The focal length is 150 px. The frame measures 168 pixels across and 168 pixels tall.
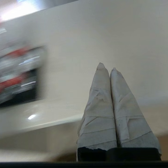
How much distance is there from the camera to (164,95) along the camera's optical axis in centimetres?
45.4

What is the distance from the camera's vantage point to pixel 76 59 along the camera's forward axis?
59.0 cm

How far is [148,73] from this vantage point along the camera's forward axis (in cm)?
49.7

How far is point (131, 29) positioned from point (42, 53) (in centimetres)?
37.8

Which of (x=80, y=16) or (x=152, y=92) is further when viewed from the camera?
(x=80, y=16)

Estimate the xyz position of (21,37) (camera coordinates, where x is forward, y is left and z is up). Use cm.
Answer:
(71.3, 28.7, 21.3)

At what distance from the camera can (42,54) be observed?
63.2cm

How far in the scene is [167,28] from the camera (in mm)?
558

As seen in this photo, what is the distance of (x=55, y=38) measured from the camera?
66.4cm

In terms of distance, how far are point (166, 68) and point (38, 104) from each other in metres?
0.459

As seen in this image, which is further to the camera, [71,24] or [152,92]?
[71,24]

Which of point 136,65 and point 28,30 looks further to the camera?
point 28,30

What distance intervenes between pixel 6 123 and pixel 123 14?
620 mm

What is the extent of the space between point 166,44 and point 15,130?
1.979ft

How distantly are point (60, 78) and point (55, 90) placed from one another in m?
0.048

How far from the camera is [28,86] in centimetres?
57.7

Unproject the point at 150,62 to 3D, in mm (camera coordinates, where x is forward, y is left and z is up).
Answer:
(514, -234, 78)

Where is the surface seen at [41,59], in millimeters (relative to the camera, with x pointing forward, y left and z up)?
(623, 170, 101)

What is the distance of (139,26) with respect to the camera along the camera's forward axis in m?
0.593

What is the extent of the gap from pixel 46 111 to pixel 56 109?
0.035 m

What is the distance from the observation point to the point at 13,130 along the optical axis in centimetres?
50.1
